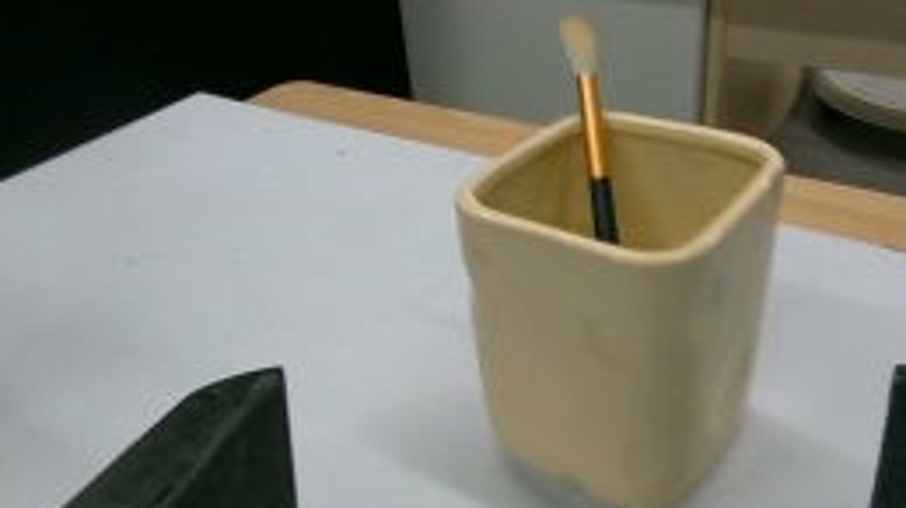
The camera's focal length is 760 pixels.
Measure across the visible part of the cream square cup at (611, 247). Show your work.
True size ≈ 12.9 cm
Edges: (577, 487), (631, 116)
Size in the image = √((631 − 577)² + (487 − 116)²) = 375 px
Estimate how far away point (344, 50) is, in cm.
157.9
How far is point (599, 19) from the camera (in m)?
1.49
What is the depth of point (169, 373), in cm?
35.2
